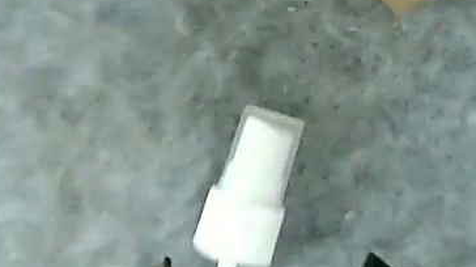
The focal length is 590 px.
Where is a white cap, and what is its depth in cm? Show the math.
Pixel: (242, 216)
Opposite edges: (227, 264), (274, 112)
Span in pixels = sqrt((274 - 227)**2 + (264 - 112)**2) = 159 px
Actual span ~ 4.4 cm
Depth = focal length * actual span / span in pixels = 590 * 4.4 / 159 = 16.3 cm
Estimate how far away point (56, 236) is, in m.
0.18
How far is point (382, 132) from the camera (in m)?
0.17
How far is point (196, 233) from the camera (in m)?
0.17
